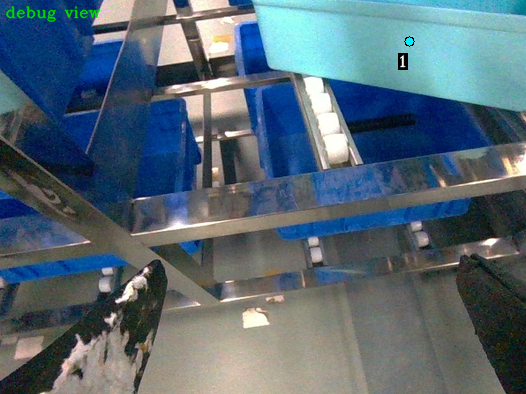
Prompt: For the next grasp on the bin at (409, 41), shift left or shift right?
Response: My answer: right.

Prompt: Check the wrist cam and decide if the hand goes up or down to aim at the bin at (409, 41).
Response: Up, toward the bin at (409, 41).

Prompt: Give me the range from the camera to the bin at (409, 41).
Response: The bin at (409, 41) sits about 36.7 cm away.

